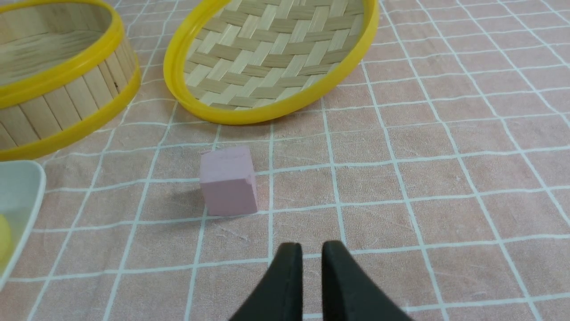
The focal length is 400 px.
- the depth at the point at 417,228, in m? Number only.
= 0.262
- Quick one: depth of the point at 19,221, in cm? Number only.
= 27.9
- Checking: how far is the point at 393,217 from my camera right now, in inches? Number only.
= 10.6
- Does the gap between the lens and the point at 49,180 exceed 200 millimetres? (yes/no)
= Yes
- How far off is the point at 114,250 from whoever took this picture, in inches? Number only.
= 10.7
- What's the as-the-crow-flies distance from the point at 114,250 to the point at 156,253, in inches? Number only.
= 1.2
